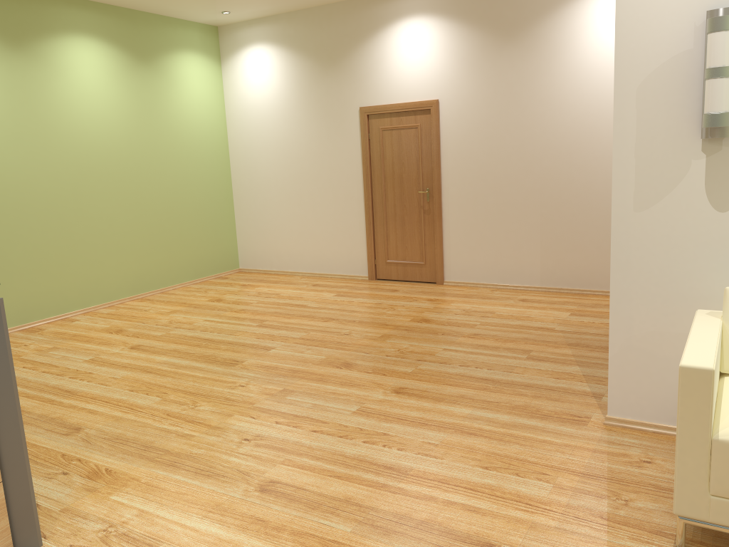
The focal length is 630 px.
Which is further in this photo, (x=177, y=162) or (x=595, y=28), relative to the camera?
(x=177, y=162)

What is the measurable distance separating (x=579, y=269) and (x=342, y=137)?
3.23m

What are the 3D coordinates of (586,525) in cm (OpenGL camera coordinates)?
(92, -104, -261)

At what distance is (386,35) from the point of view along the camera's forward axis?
23.8ft

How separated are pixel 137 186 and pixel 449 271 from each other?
3.82 m

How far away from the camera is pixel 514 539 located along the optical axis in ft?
8.32

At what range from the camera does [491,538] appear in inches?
100

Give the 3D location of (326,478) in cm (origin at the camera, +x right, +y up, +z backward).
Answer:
(-19, -101, -309)

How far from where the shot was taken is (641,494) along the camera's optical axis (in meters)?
2.81

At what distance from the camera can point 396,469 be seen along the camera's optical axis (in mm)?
3149

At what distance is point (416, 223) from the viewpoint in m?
7.51

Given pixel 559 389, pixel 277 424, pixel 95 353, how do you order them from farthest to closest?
pixel 95 353, pixel 559 389, pixel 277 424

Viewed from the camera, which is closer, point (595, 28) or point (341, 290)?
point (595, 28)

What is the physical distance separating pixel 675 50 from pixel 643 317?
4.38 ft

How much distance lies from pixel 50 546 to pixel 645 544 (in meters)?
2.43

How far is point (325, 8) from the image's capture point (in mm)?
7587

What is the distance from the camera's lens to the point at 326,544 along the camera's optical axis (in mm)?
2570

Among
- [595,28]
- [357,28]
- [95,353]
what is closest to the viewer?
[95,353]

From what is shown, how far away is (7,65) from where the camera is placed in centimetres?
612

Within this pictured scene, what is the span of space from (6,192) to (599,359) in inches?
221

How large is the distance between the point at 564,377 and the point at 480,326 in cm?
140

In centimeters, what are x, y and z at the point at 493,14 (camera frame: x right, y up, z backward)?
(134, 270, -659)

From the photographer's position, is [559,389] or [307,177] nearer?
[559,389]
